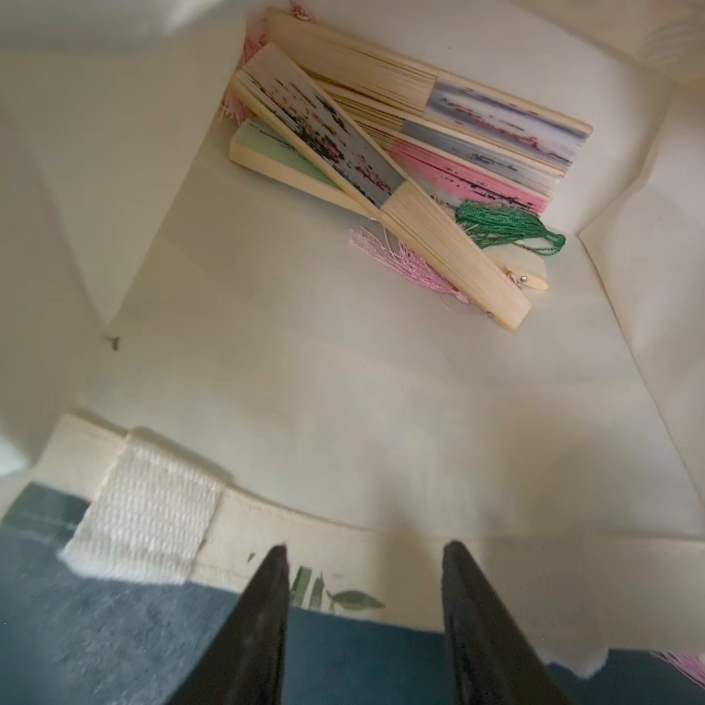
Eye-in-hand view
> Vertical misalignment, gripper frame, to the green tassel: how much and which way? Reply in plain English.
About 3.8 centimetres up.
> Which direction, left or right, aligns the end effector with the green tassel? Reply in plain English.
For the green tassel, it's right.
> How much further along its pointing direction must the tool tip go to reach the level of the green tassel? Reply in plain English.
21.0 centimetres or so.
